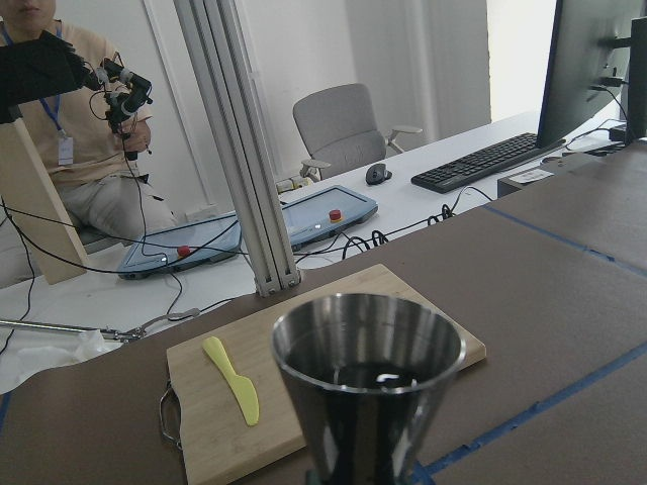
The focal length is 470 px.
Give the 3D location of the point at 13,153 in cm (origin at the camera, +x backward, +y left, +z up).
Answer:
(-107.2, 71.1, 21.1)

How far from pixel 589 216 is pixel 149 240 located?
1.010 meters

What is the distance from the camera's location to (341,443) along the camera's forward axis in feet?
0.707

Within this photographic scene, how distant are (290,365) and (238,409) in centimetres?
29.5

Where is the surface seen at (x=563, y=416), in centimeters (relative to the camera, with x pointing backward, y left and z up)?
(-43.2, -22.0, -15.8)

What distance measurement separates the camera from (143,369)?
24.56 inches

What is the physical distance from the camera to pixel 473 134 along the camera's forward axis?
1628 millimetres

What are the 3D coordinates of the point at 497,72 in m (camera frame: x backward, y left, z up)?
(-2.319, -0.858, 0.855)

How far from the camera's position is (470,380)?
49.4 centimetres

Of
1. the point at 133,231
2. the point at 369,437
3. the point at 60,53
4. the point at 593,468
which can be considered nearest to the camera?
the point at 369,437

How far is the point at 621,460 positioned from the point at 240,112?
0.546 m

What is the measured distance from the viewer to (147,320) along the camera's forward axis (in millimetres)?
939

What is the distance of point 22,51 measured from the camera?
3.304ft

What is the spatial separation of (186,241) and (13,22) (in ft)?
3.033

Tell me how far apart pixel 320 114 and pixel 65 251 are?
1.425m

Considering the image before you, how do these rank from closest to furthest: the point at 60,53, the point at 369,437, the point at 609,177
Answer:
the point at 369,437 < the point at 609,177 < the point at 60,53

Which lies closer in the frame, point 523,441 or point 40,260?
point 523,441

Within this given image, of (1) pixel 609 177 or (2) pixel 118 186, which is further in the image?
(2) pixel 118 186

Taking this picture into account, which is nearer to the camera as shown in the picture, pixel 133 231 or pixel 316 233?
pixel 316 233

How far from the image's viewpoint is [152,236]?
126.3cm

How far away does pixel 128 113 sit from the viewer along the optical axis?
119.6 cm

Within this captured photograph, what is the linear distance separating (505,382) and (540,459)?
0.304 ft

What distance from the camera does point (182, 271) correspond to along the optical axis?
111.0 centimetres
